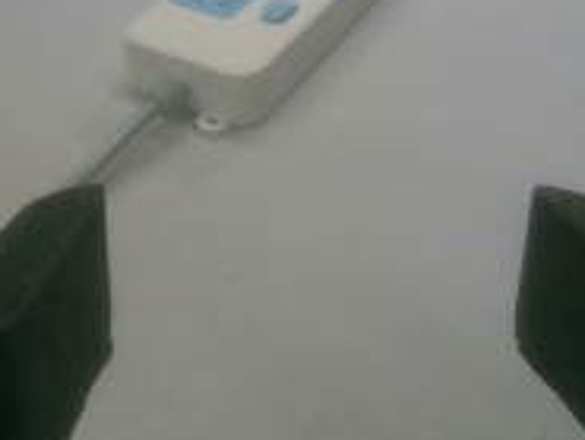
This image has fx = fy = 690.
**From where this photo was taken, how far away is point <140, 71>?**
Point <140, 71> is at a depth of 11.6 inches.

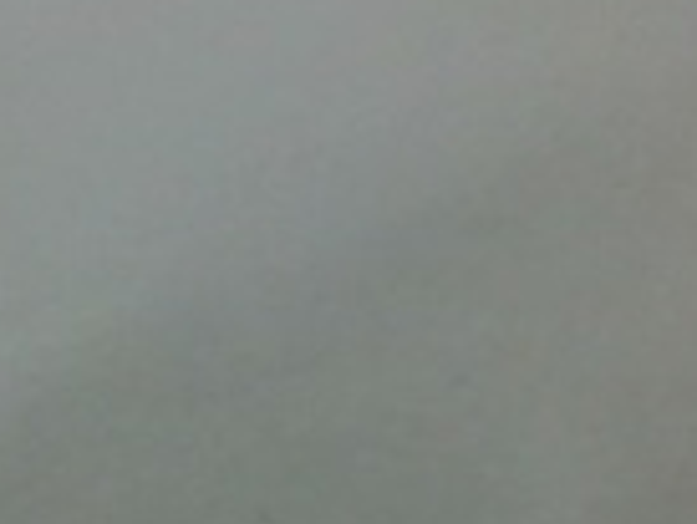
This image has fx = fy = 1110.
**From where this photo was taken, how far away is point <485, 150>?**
Point <485, 150> is at a depth of 8.0 inches.

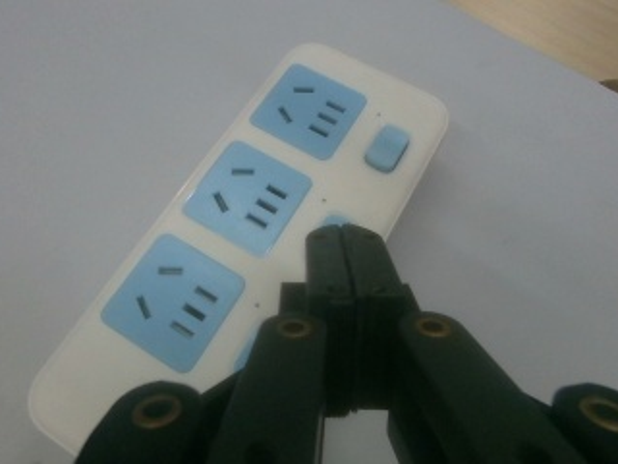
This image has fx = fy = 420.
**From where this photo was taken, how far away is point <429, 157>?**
Point <429, 157> is at a depth of 6.2 inches.

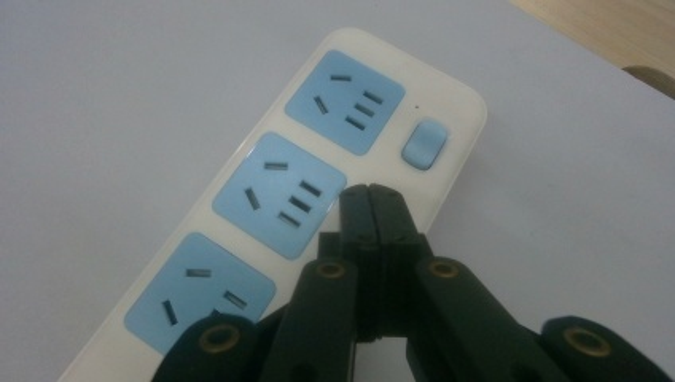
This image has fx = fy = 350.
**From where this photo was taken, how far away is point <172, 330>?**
Point <172, 330> is at a depth of 4.1 inches.

